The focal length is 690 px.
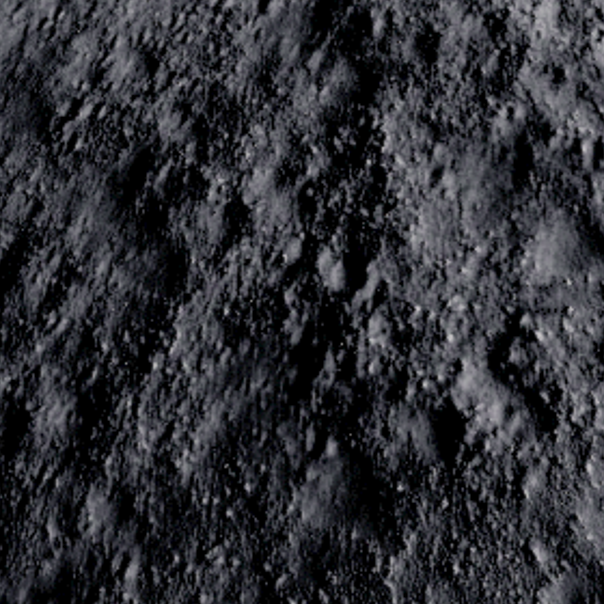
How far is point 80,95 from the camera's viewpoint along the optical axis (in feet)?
38.0

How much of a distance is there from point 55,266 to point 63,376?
1.72 m

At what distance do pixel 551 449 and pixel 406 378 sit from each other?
1769mm

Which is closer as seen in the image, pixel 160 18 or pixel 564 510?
pixel 564 510

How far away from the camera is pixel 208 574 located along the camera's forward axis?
346 inches

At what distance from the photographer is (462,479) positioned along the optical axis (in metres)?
8.34

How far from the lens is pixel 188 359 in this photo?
966 centimetres

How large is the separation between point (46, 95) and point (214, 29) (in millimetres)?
3224

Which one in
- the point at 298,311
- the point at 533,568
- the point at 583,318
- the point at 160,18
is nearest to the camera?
the point at 533,568

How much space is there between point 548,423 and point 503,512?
3.58 ft

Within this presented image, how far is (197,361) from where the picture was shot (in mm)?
9614

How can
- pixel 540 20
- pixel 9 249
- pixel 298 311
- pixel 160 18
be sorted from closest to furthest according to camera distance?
1. pixel 298 311
2. pixel 540 20
3. pixel 9 249
4. pixel 160 18

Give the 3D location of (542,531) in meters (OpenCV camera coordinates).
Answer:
(2.55, 2.33, 7.99)

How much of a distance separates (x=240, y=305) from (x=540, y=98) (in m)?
5.22

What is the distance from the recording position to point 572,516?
7.97 m

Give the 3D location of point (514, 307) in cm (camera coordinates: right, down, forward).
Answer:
(264, -1, 880)

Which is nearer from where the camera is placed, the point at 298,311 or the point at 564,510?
the point at 564,510

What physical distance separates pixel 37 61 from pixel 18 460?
6912 mm

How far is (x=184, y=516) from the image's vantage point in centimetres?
906

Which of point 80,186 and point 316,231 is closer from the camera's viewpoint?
point 316,231

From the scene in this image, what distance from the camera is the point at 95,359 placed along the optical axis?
10.0m

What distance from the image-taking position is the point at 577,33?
9.85m

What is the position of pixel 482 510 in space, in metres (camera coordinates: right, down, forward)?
(1.97, 2.17, 8.20)
